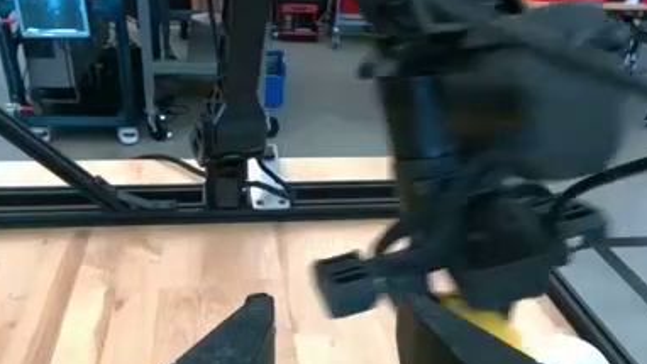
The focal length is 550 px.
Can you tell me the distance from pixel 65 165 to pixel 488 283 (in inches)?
20.89

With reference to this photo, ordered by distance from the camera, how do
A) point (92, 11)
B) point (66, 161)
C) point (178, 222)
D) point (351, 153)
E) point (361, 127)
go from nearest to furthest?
point (66, 161)
point (178, 222)
point (92, 11)
point (351, 153)
point (361, 127)

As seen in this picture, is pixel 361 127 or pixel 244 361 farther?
pixel 361 127

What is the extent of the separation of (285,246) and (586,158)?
0.460 m

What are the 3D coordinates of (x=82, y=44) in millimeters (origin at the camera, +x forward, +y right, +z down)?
(2589, -1161, -658)

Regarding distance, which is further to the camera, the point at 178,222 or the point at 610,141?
the point at 178,222

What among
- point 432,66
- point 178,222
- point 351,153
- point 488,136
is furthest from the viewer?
point 351,153

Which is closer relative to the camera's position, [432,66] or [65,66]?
[432,66]

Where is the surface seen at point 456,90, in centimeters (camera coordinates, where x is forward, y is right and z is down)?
(27.2, 6.3, -4.3)

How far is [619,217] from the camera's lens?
2493 millimetres

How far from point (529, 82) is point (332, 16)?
4428 mm

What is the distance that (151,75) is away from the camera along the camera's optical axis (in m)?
2.740

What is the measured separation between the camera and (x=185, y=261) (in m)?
0.633

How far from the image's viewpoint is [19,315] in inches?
20.87

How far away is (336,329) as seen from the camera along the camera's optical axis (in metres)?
0.559

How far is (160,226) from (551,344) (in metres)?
0.468

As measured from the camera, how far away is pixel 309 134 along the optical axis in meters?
2.968

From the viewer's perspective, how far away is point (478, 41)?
26.8 centimetres

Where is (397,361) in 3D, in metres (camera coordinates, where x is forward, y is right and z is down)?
(0.528, 0.071, 0.175)

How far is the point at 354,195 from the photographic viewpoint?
771 mm

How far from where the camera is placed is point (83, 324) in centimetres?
52.8

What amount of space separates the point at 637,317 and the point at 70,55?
8.424 ft

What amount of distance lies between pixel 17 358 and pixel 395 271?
37.9cm
